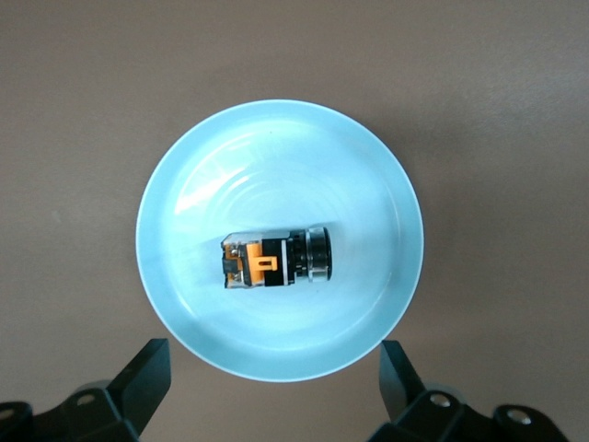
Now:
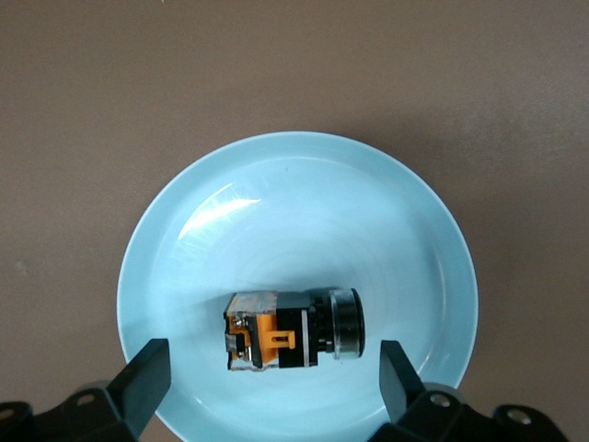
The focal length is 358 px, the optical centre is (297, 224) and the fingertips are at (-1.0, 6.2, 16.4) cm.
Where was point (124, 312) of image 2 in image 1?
[142, 250]
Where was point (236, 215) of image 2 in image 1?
[231, 169]
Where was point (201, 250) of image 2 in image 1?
[202, 199]
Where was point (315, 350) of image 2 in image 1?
[292, 271]
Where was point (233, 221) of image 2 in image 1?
[228, 175]
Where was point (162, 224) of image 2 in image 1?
[170, 178]
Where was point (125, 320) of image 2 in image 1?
[143, 257]
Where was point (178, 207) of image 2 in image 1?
[182, 164]
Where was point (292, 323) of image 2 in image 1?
[274, 251]
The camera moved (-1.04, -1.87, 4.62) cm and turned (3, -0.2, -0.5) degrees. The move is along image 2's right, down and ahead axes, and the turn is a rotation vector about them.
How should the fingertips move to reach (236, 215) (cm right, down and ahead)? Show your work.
In image 1: (231, 169)
Lens distortion: small
With the camera's turn undone = (231, 169) rotated by (-3, 0.2, 0.5) degrees = (233, 188)
Shift in y = 188 − 215 = -27 px
Pixels from centre = 188 − 224 = -36 px
Depth = (focal length × move down − pixels from centre × move ahead) / shift = (358 × (-1.87) − (-36) × 4.62) / (-27) = (-669.46 − (-166.32)) / (-27) = -503.14 / (-27) = 18.6 cm
Right of the camera = (x − centre x) × depth / focal length = (236 − 297) × 18.6 / 358 = -3.2 cm
Down from the camera = (y − centre y) × depth / focal length = (215 − 224) × 18.6 / 358 = -0.5 cm
Offset = (right, down, depth) − fingertips = (-3.2, -0.5, 18.6) − (-1.0, 6.2, 16.4) = (-2.2, -6.7, 2.2) cm
Would closing now pinch that exact spot? no
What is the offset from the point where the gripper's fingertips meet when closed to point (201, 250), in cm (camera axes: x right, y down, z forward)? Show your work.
In image 1: (202, 199)
Lens distortion: small
With the camera's turn undone = (202, 199) rotated by (-3, 0.2, 0.5) degrees = (204, 217)
Shift in y = 217 − 250 = -33 px
Pixels from centre = 217 − 224 = -7 px
Depth = (focal length × move down − pixels from centre × move ahead) / shift = (358 × (-1.87) − (-7) × 4.62) / (-33) = (-669.46 − (-32.34)) / (-33) = -637.12 / (-33) = 19.3 cm
Right of the camera = (x − centre x) × depth / focal length = (201 − 297) × 19.3 / 358 = -5.2 cm
Down from the camera = (y − centre y) × depth / focal length = (250 − 224) × 19.3 / 358 = 1.4 cm
Offset = (right, down, depth) − fingertips = (-5.2, 1.4, 19.3) − (-1.0, 6.2, 16.4) = (-4.2, -4.8, 2.9) cm
Would closing now pinch that exact spot? no
